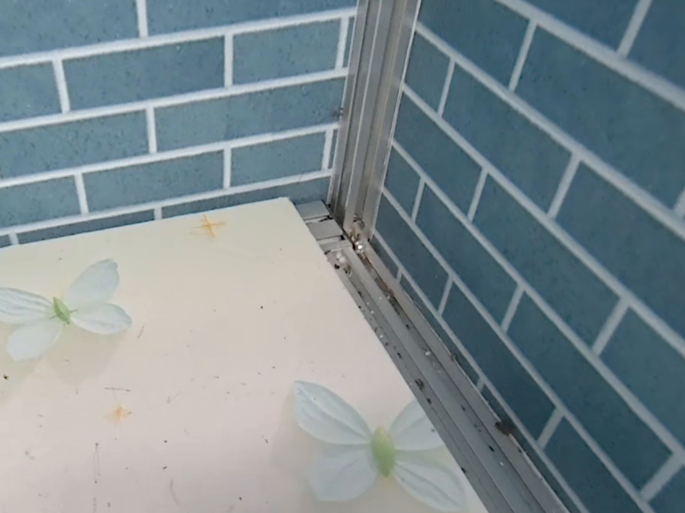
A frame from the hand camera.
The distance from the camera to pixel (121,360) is 14 inches.
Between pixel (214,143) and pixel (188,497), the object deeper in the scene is pixel (214,143).
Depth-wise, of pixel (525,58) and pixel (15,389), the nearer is pixel (15,389).
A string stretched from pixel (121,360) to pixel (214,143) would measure 8 inches.
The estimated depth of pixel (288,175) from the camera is 21 inches.
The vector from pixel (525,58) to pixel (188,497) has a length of 12 inches.
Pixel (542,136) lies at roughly 15 inches from the camera.
